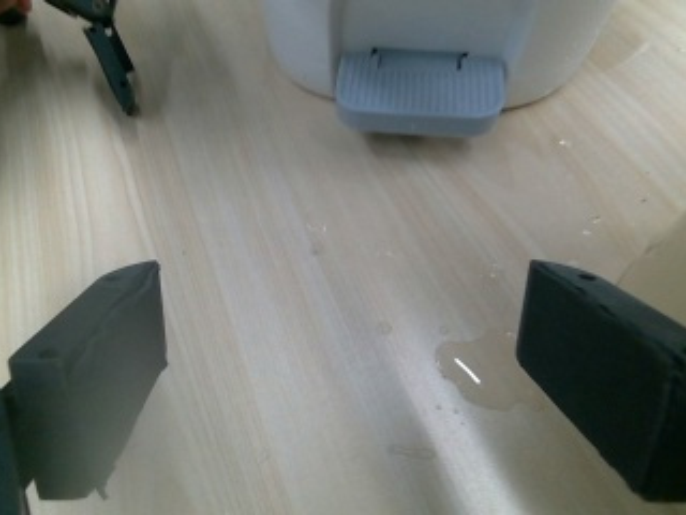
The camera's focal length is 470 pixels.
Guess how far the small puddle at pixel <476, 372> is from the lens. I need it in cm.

That's 16.8cm.

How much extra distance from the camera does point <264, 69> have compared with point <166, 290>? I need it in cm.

Something like 6.3cm.

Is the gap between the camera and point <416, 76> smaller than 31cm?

Yep.

